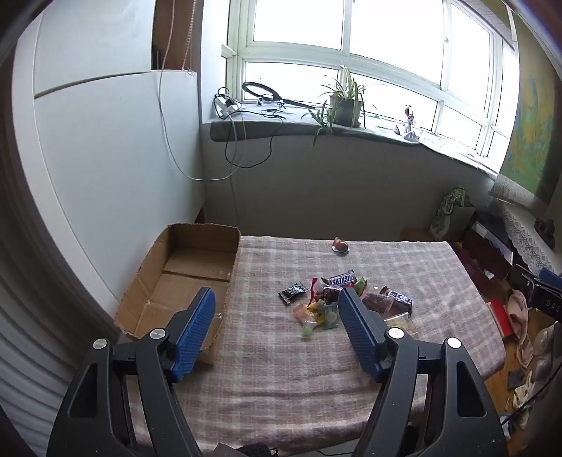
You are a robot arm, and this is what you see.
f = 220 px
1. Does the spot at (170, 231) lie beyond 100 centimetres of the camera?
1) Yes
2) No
2)
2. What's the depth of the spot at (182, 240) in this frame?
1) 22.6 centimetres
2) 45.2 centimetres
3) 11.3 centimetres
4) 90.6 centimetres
2)
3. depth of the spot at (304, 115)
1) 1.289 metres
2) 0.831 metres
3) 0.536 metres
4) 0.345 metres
2)
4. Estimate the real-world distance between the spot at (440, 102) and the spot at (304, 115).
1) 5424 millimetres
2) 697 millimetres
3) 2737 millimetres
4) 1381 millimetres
4)
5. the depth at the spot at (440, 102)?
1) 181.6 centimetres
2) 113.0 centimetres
2)
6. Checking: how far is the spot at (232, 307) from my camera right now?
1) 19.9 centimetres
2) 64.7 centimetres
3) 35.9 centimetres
3)
